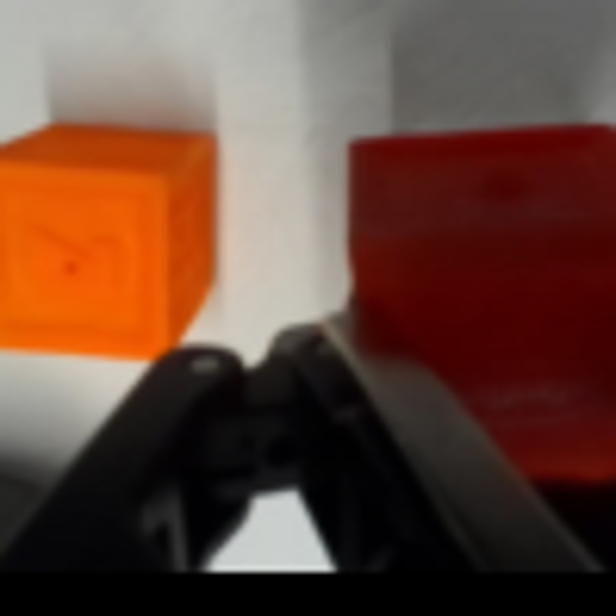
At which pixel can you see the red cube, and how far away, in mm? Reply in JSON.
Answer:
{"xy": [532, 301], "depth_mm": 109}

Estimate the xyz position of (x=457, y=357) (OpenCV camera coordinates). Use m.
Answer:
(0.022, 0.007, 0.113)

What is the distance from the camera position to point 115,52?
0.753ft

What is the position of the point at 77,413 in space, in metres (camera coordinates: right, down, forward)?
(-0.082, 0.037, 0.284)

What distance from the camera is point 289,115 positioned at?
23.0 centimetres

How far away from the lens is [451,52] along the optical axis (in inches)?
8.51

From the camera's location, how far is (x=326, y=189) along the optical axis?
0.782 ft

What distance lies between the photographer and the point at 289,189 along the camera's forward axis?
0.787 ft

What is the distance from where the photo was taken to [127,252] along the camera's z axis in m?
0.20

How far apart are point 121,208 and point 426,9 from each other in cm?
10.5

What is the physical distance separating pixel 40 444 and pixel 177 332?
0.10 metres

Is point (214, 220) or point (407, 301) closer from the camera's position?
point (407, 301)

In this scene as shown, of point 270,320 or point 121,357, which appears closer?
point 121,357

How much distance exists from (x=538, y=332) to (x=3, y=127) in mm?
199

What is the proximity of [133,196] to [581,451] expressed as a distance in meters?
0.13

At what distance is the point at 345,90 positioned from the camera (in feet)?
0.74

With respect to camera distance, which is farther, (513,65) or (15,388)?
(15,388)

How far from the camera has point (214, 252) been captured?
9.78 inches
